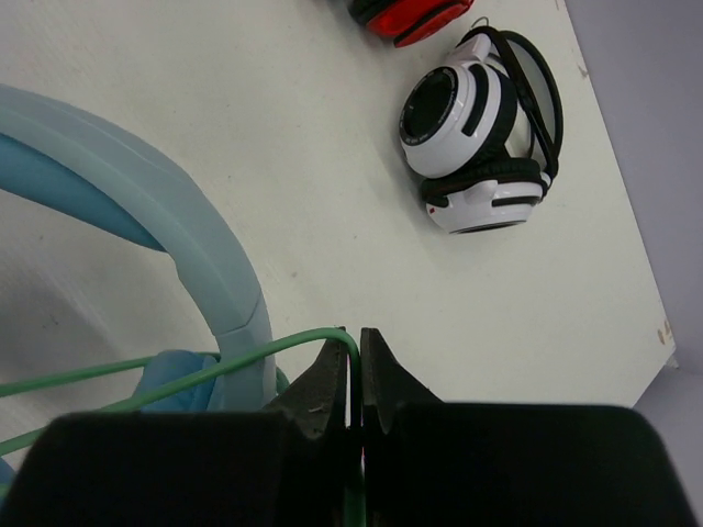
### Is the point at (2, 399) more remote from the camera than the point at (294, 40)?
A: Yes
B: No
B

### the point at (387, 144) or the point at (481, 201) nearer to camera
A: the point at (481, 201)
B: the point at (387, 144)
A

### Range to the point at (77, 290)?
A: 28.3cm
B: 61.5cm
A

### Checking: how far is the point at (402, 226) from my camera right now?
A: 3.8cm
B: 39.9cm
C: 8.3cm
D: 18.2cm
B

### how far apart the point at (77, 290) and the point at (294, 40)
A: 24.3cm
B: 53.1cm
A

### If I drew a straight line from the point at (528, 131) to the point at (481, 201), how long would it be?
A: 14.6cm
B: 30.2cm
A

### How much is the distance from the point at (402, 226) to the point at (387, 144)?
A: 15.5cm
B: 10.8cm
C: 5.2cm
D: 7.5cm
D

